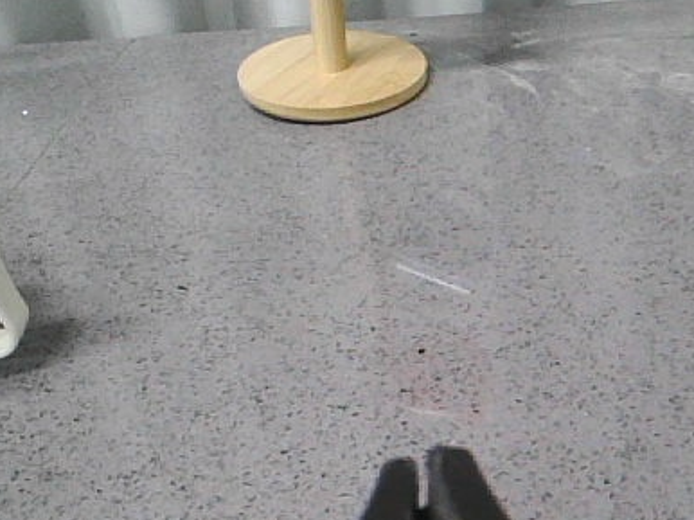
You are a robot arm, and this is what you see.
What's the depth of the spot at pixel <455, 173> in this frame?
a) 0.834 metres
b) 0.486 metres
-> b
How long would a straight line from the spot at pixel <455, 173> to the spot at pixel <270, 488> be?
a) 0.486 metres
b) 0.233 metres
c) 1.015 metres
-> b
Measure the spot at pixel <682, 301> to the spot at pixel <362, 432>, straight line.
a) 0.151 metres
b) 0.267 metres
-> a
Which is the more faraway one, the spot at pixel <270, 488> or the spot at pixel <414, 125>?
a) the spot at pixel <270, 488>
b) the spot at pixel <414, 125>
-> b
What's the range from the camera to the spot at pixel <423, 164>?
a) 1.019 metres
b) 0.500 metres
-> b
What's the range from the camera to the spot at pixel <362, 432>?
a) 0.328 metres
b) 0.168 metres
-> a
